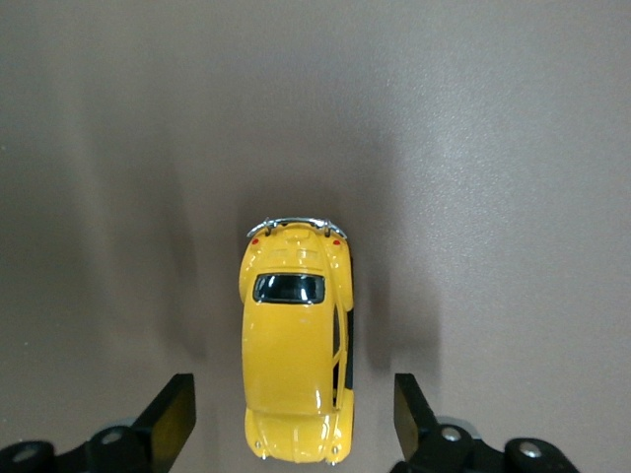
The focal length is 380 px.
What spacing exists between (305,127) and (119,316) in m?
0.125

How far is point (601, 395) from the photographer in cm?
16.5

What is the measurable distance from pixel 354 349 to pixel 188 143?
0.116m

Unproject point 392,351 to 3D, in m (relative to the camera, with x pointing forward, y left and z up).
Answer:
(0.172, -0.033, -0.050)

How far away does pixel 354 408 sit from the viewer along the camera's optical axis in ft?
0.544

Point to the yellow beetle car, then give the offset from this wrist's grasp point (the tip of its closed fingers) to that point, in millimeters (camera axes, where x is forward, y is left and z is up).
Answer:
[295, 355], offset (-25, -2, 20)

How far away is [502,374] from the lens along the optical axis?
16.8 cm

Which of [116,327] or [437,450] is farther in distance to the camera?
[116,327]

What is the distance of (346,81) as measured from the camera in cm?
15.2

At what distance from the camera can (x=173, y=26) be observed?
15.4 cm

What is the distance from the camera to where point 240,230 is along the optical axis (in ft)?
0.552

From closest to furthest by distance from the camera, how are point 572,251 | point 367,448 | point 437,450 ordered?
point 437,450 < point 572,251 < point 367,448

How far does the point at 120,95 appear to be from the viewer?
6.37 inches

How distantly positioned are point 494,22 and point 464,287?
104 mm

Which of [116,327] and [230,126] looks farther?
[116,327]

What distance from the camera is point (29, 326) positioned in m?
0.188

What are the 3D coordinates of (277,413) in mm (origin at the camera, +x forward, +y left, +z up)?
(146, 16, -66)

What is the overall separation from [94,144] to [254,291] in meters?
0.100
